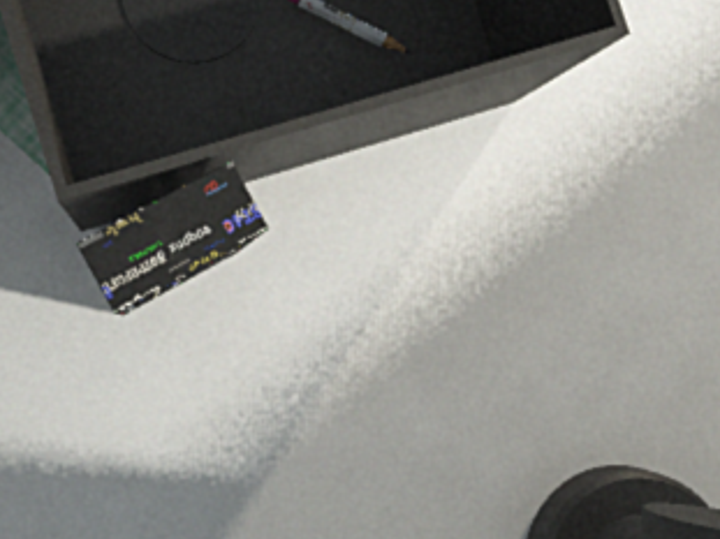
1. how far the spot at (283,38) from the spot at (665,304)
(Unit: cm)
31.2 centimetres
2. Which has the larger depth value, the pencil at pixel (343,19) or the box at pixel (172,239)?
the pencil
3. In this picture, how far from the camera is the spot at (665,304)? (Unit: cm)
72.2 centimetres
